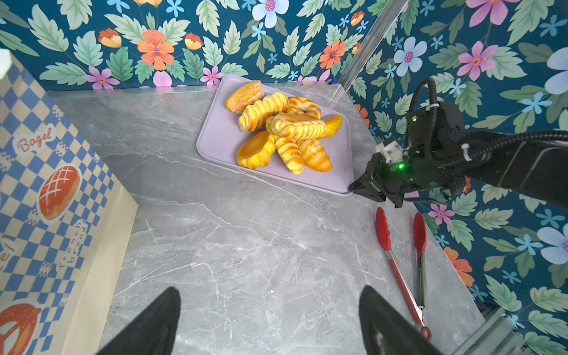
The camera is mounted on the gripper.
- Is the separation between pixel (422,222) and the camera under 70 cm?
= Yep
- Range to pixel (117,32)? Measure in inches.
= 15.3
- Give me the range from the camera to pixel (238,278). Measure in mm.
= 360
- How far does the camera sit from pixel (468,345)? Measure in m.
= 0.448
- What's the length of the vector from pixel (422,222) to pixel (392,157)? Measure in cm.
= 18.5
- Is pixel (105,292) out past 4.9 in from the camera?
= Yep
